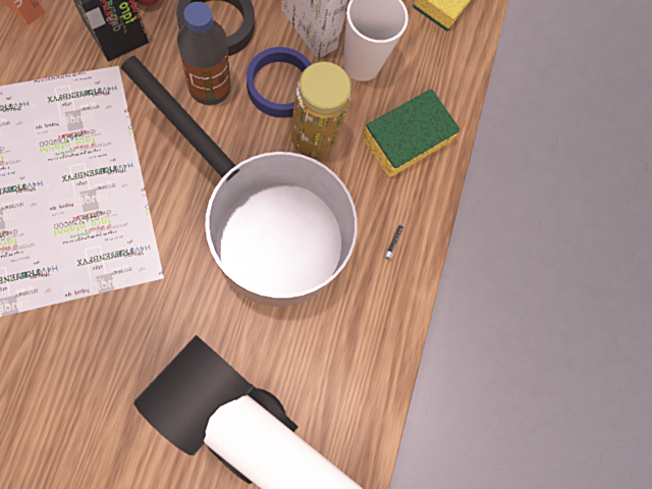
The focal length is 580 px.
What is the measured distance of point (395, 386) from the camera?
2.342ft

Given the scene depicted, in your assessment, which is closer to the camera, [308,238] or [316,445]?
[316,445]

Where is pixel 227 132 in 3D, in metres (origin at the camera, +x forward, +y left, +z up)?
(0.767, 0.131, 0.148)

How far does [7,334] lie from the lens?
677 mm

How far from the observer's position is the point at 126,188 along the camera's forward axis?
28.87 inches

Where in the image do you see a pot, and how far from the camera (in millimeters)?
(267, 212), 743 millimeters

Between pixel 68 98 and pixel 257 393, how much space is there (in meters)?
0.48

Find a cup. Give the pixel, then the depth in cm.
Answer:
(374, 25), 77.3 cm

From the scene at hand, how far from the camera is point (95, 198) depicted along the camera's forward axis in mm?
726

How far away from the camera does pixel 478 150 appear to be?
1.49 meters

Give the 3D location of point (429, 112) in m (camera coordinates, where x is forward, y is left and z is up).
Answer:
(0.765, -0.137, 0.175)

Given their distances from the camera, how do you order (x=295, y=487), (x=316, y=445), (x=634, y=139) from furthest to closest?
(x=634, y=139), (x=316, y=445), (x=295, y=487)

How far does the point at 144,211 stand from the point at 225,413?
1.269 ft

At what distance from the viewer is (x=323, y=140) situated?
71.7 cm

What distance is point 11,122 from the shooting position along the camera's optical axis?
737mm

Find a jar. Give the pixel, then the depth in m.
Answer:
(320, 108), 0.640 m

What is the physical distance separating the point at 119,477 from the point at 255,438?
324 millimetres

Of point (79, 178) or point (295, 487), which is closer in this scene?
point (295, 487)

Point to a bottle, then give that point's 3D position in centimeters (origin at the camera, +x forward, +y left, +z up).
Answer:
(204, 55), at (66.3, 14.0, 21.7)

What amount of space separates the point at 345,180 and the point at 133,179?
274 millimetres

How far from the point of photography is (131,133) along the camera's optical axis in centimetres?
75.1
